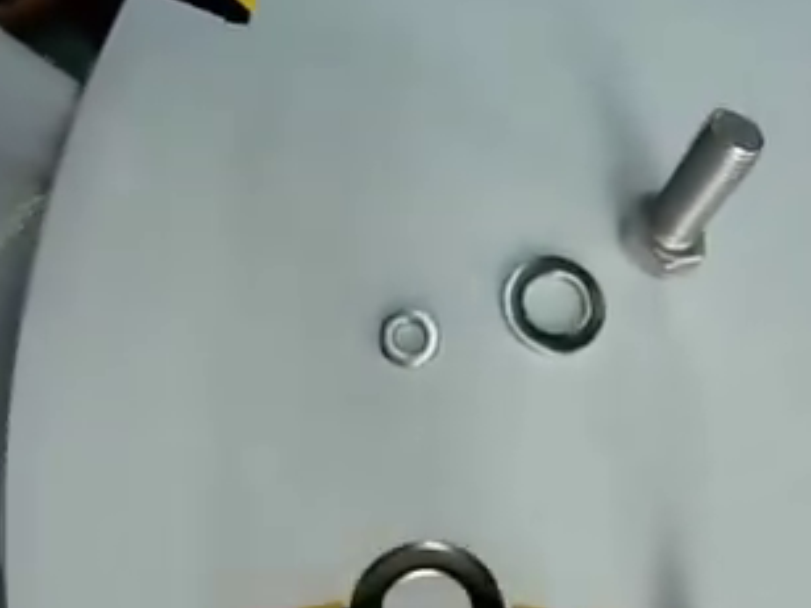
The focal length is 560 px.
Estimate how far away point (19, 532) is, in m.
0.164
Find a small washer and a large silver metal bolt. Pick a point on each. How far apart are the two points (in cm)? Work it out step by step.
Small washer: pixel (543, 267), depth ≈ 18.3 cm
Large silver metal bolt: pixel (664, 227), depth ≈ 16.6 cm
Offset in the image plane ≈ 4.1 cm
Depth offset = 18.3 - 16.6 = 1.7 cm
Straight-line distance = √(offset in the image plane² + depth offset²) = √(4.1² + 1.7²) = 4.4 cm
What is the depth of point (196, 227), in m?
0.195
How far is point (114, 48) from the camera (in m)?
0.236
